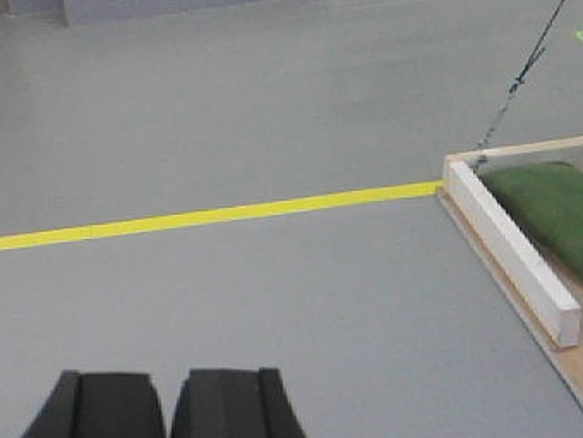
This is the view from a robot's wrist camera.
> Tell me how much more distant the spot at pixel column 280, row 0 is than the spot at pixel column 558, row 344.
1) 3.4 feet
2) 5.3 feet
2
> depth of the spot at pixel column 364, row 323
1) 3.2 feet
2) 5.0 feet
2
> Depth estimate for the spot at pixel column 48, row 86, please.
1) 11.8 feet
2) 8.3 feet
2
